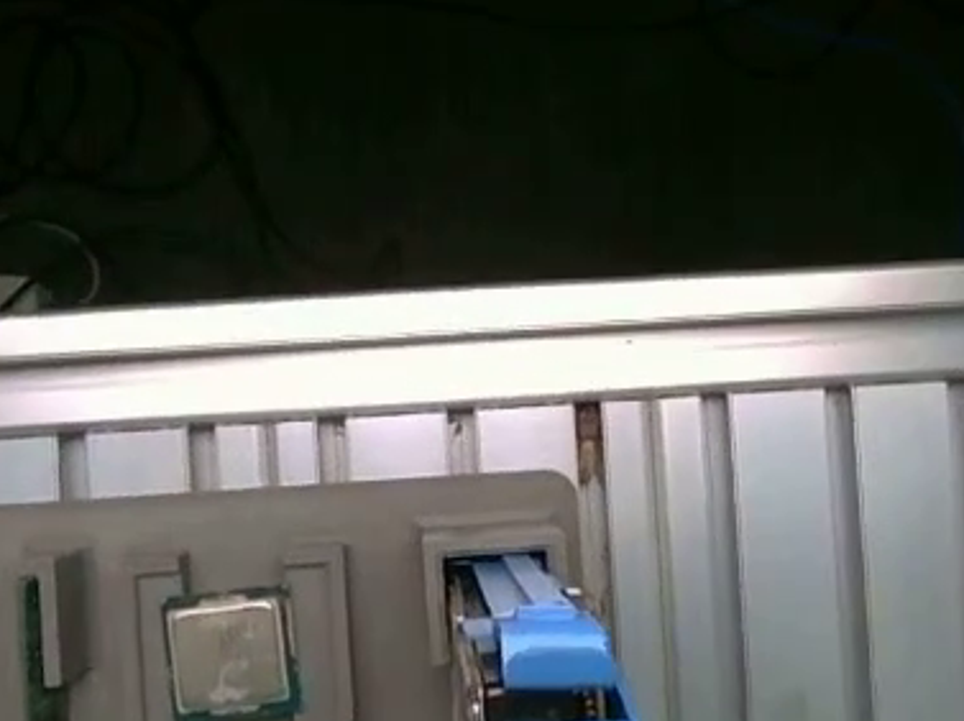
<question>Suppose the left side of the image were blacked out. Would the processor chip at (228, 637) be hidden?</question>
<answer>yes</answer>
<question>Suppose you stand behind the camera facing the same way. Which shoulder, left or right, is the grey parts tray at (24, 609) closer to?</question>
<answer>left</answer>
<question>The grey parts tray at (24, 609) lands on which side, right or left, if the image is flipped top-to-bottom?</question>
<answer>left</answer>
<question>Should a planner that only sees the right half of the picture be able to grasp the processor chip at (228, 637)?</question>
<answer>no</answer>
